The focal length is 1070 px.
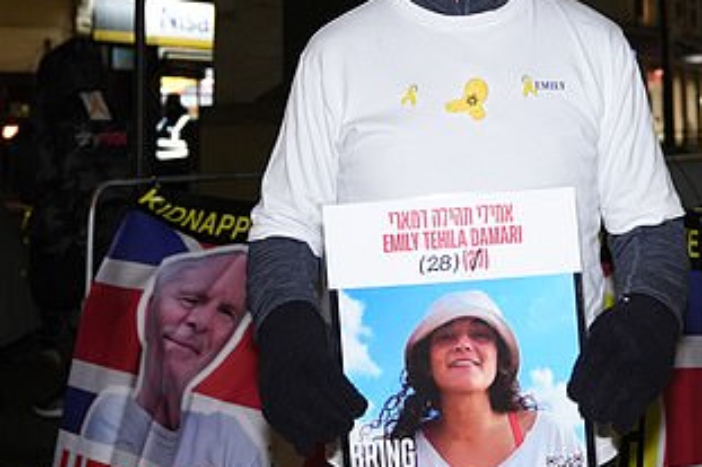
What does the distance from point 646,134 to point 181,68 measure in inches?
1124

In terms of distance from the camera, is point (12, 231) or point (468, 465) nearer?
point (468, 465)

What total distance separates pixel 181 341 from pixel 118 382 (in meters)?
0.36

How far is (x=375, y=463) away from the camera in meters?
1.84

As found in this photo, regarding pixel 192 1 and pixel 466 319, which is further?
pixel 192 1

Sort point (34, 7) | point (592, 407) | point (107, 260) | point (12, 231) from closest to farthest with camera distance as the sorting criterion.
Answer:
point (592, 407)
point (107, 260)
point (12, 231)
point (34, 7)

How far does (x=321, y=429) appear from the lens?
180 centimetres

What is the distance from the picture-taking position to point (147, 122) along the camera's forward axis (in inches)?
259

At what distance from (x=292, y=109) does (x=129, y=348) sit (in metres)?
1.60

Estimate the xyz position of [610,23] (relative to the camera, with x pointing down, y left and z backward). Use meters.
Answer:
(-0.42, -0.52, -2.08)

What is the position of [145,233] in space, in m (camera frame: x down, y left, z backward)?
(0.00, 0.67, -3.56)

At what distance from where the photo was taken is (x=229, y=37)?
9.15 metres

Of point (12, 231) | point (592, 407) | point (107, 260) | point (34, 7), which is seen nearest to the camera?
point (592, 407)

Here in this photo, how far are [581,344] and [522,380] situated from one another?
12 centimetres

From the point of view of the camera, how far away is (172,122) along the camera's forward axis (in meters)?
14.6

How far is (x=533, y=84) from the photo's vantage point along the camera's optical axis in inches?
77.1

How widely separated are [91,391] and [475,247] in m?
2.16

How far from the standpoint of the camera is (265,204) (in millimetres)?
2110

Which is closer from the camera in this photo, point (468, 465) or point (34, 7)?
point (468, 465)

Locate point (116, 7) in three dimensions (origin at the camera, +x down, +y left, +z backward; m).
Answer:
(-6.01, 6.21, -28.76)

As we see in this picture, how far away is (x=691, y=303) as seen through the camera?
8.85ft

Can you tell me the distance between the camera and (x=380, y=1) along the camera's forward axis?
2119 millimetres

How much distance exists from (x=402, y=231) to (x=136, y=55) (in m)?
4.85
